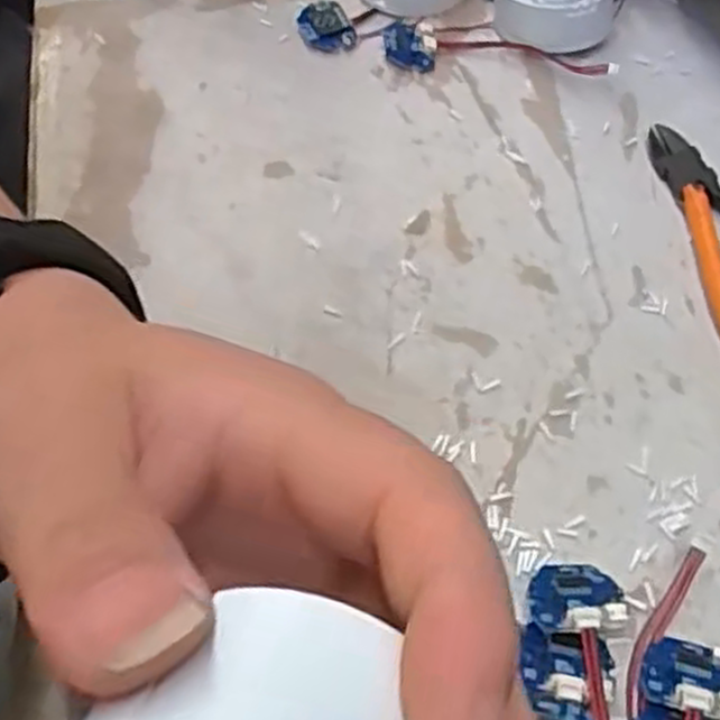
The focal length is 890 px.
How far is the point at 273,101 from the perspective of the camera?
37.4cm

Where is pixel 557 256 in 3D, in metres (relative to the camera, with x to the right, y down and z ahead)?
(0.075, -0.039, 0.329)

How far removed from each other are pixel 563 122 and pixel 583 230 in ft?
0.183

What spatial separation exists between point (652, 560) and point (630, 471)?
0.028m

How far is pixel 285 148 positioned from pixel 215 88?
0.045m

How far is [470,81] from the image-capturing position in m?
0.374

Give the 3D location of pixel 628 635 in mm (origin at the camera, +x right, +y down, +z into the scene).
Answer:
(78, 78, 262)

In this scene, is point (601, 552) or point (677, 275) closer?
point (601, 552)

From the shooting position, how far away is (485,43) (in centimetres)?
38.4

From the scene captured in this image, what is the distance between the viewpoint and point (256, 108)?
372 millimetres

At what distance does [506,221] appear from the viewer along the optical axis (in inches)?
13.32

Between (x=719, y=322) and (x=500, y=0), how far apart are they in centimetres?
17.3

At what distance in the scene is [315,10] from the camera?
1.288ft

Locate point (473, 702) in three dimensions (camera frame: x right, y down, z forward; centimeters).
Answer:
(1.4, 3.8, 10.9)

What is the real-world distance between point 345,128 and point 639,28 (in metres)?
0.151

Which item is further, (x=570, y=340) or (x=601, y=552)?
(x=570, y=340)

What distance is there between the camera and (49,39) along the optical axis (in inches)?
15.51

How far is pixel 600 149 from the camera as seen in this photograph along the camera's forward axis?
0.356 m

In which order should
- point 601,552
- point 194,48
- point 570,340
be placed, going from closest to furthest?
point 601,552 → point 570,340 → point 194,48

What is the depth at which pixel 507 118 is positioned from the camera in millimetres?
364

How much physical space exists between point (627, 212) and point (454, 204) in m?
0.068

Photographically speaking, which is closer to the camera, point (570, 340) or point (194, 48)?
point (570, 340)

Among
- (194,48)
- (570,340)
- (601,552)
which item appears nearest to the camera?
(601,552)
